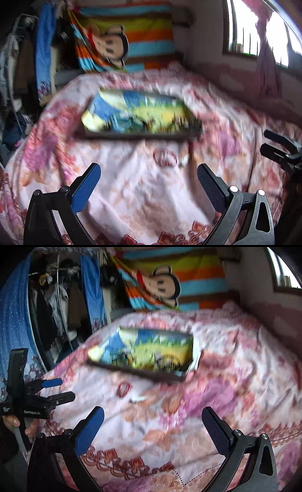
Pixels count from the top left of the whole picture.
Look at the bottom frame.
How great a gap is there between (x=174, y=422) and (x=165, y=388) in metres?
0.111

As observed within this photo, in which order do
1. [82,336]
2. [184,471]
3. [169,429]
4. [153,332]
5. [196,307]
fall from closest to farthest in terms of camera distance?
1. [184,471]
2. [169,429]
3. [153,332]
4. [82,336]
5. [196,307]

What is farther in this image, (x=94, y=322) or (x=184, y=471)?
(x=94, y=322)

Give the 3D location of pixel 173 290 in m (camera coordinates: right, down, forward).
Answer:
(0.302, -1.175, 1.291)

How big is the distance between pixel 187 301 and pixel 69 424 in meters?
1.757

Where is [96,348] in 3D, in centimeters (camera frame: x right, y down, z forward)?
(-22.1, -10.4, 42.0)

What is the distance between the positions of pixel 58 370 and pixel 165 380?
46.2cm

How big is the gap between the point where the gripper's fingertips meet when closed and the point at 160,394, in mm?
143

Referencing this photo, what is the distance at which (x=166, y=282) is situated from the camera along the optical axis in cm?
124.0

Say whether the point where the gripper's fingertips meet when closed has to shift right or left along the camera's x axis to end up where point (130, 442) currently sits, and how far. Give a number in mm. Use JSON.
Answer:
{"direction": "left", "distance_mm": 38}

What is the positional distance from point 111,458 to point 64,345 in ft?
4.850

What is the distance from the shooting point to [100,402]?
10.45 inches

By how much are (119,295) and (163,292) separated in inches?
23.89

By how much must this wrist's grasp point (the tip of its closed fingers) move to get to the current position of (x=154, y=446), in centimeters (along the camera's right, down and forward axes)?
(0.4, 8.8, 4.2)

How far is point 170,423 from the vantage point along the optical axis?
0.203 metres

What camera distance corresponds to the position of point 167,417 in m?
0.206

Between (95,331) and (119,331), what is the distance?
0.828m

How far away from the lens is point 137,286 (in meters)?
1.202

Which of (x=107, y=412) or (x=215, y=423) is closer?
(x=215, y=423)

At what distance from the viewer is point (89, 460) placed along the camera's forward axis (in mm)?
134

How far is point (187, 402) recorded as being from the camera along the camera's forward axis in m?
0.230

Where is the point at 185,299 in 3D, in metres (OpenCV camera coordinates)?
(0.468, -1.044, 1.338)

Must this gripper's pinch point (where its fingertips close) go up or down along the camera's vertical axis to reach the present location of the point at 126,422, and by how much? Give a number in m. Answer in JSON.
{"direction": "down", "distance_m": 0.052}

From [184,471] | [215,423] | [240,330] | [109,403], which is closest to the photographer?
[215,423]

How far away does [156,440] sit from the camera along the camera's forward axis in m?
0.181

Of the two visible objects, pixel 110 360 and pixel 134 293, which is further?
pixel 134 293

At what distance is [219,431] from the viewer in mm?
69
